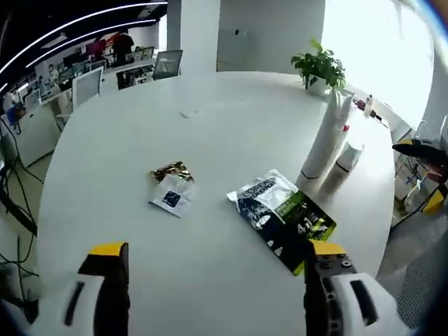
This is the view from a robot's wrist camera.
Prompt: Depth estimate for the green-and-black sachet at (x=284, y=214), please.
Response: about 22.6 cm

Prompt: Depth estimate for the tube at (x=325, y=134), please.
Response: about 19.3 cm

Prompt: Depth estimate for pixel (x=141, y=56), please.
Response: about 245.7 cm

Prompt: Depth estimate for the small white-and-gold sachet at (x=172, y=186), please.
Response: about 25.5 cm

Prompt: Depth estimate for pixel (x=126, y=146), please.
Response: about 33.0 cm

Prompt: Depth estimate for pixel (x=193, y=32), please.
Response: about 194.8 cm

